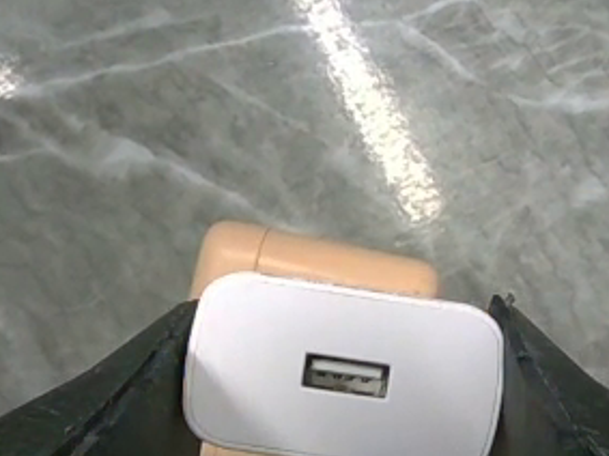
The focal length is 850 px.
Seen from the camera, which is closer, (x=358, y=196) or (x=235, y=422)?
(x=235, y=422)

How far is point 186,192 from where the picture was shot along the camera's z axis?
260mm

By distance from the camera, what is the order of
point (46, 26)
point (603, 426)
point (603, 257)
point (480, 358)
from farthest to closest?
point (46, 26) → point (603, 257) → point (480, 358) → point (603, 426)

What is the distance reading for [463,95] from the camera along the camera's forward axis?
9.98 inches

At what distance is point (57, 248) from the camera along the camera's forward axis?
0.864ft

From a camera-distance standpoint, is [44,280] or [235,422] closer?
[235,422]

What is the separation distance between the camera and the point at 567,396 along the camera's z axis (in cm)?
9.8

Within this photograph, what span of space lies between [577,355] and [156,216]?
13.3cm

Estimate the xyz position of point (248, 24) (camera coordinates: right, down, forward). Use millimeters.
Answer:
(-17, -63, 263)

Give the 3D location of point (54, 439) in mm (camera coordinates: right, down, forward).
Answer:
(-26, 22, 90)

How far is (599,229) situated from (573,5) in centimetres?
6.9

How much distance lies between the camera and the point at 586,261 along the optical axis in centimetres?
24.5

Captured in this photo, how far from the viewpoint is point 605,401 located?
0.317 ft

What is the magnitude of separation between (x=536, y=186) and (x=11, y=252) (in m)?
0.160

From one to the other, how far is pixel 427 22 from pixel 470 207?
0.192ft

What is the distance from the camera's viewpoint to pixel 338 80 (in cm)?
25.8

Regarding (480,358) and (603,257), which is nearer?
(480,358)

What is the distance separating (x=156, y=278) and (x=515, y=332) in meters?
0.155

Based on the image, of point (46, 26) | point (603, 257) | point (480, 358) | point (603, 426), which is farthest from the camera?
point (46, 26)

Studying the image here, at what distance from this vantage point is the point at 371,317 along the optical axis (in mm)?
124

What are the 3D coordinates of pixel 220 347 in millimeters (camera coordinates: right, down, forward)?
(-12, 17, 124)

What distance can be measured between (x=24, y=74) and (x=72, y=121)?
22 millimetres

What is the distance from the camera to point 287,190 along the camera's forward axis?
0.257 m
